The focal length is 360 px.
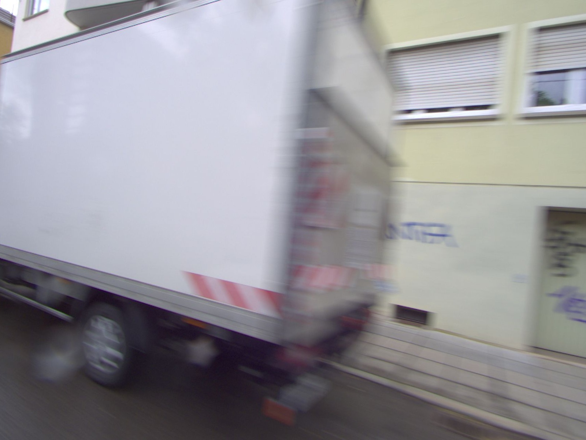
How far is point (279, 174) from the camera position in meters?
2.26

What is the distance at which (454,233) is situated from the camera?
21.5ft

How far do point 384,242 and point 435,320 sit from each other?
12.2 ft

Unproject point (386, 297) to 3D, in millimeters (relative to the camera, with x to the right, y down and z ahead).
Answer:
(908, 721, 3529)

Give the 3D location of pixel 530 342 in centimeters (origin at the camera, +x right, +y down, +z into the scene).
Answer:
(382, 191, 597)

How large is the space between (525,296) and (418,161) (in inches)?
111

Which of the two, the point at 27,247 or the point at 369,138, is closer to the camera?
the point at 369,138

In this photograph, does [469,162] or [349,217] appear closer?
[349,217]

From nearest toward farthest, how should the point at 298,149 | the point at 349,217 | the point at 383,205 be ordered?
the point at 298,149
the point at 349,217
the point at 383,205

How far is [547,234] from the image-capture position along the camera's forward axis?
6.26 metres

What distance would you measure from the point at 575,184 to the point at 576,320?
210 cm

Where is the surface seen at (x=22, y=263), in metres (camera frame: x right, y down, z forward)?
(-2.78, 0.43, 3.58)

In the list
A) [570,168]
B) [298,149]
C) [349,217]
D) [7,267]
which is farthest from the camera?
[570,168]

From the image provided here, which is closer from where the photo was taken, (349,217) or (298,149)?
(298,149)

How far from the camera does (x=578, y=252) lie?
19.9ft

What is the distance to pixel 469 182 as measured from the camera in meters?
6.53

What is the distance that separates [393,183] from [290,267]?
6.10ft

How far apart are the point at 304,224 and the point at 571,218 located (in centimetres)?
603

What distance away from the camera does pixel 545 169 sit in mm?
6047

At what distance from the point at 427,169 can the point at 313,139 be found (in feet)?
17.2

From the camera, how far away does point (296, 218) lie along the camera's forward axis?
2163 mm

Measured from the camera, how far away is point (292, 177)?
219 cm

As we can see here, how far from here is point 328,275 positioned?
2.42 meters
